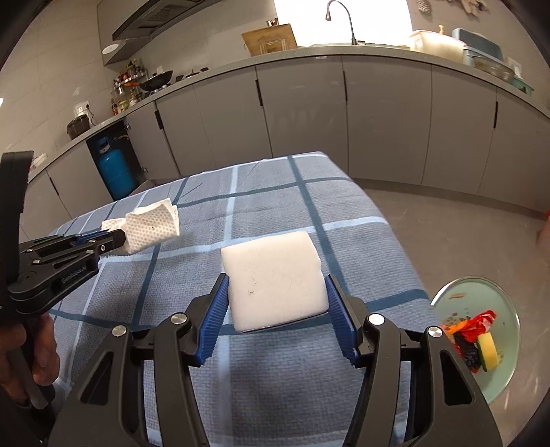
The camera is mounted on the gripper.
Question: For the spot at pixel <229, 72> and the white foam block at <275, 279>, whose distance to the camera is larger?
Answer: The spot at pixel <229, 72> is further away.

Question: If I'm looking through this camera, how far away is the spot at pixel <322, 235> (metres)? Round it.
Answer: Depth: 0.22 metres.

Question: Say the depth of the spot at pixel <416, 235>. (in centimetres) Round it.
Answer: The camera is 80 centimetres from the spot at pixel <416, 235>.

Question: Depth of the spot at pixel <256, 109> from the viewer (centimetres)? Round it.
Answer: Somewhere near 100 centimetres.

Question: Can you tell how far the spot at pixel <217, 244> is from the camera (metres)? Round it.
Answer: Close to 0.24 metres.

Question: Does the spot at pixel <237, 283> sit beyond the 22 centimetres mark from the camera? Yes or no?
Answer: no

